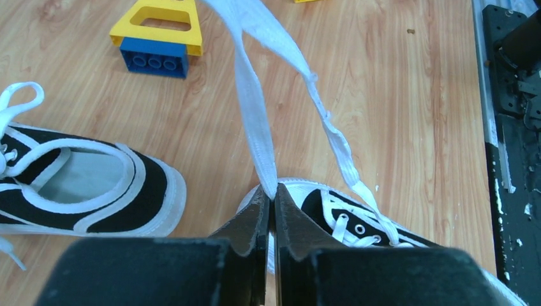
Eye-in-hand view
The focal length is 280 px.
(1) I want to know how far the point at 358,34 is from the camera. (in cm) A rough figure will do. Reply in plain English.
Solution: The point at 358,34 appears at a camera distance of 38 centimeters.
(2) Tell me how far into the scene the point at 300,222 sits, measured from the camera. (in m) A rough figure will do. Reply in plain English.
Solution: The camera sees the point at 300,222 at a depth of 0.09 meters.
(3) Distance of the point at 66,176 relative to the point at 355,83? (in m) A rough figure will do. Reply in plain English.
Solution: The segment joining the point at 355,83 and the point at 66,176 has a length of 0.32 meters.
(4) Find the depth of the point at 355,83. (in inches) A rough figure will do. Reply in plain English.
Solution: The range from the camera to the point at 355,83 is 14 inches.
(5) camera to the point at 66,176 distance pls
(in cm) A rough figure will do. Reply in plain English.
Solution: From the viewpoint of this photo, the point at 66,176 is 22 centimeters away.
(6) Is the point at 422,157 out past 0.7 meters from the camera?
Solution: no
